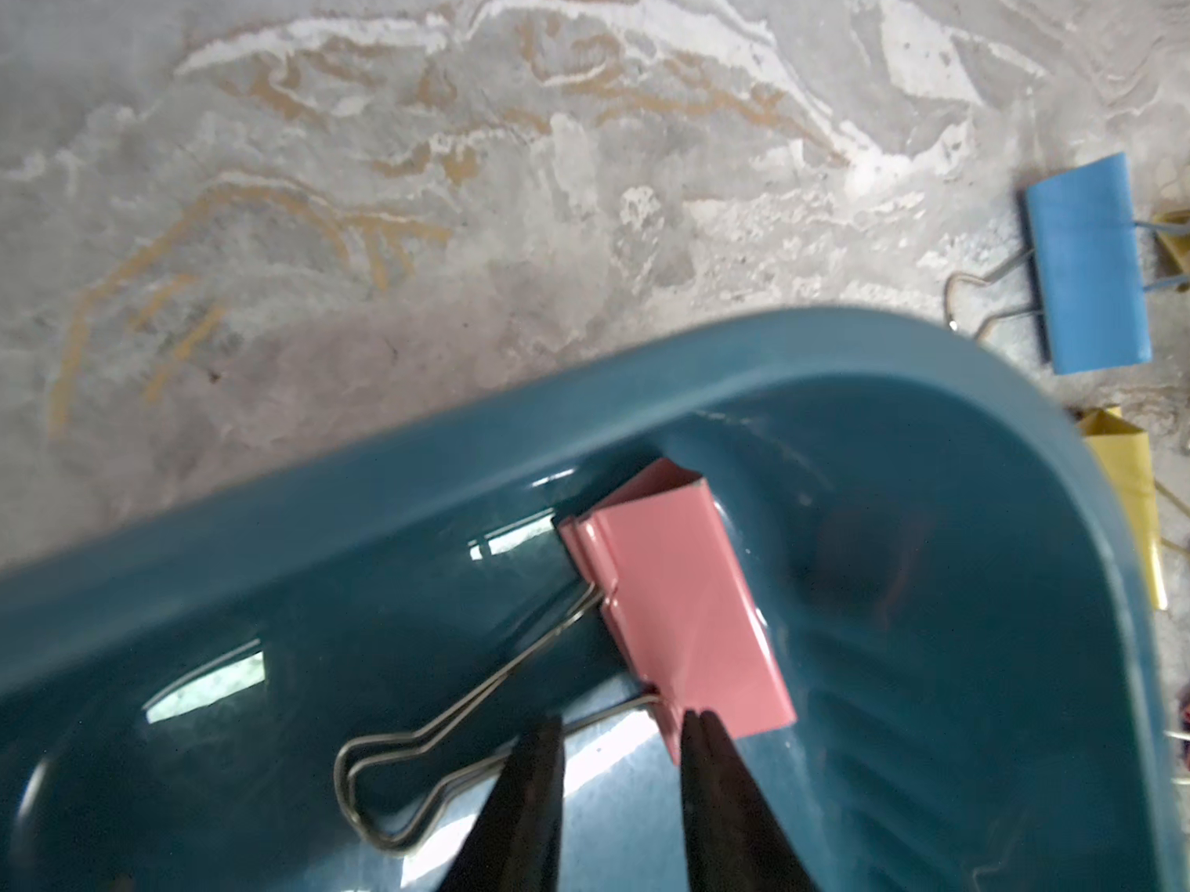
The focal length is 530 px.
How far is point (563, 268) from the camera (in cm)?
9.9
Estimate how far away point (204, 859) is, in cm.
8.2
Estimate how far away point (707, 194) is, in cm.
10.8
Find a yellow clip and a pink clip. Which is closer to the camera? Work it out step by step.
Yellow clip: at (1118, 439), depth: about 14.3 cm
Pink clip: at (648, 544), depth: about 9.2 cm
Compare the depths: 9.2 < 14.3
Closer to the camera: pink clip
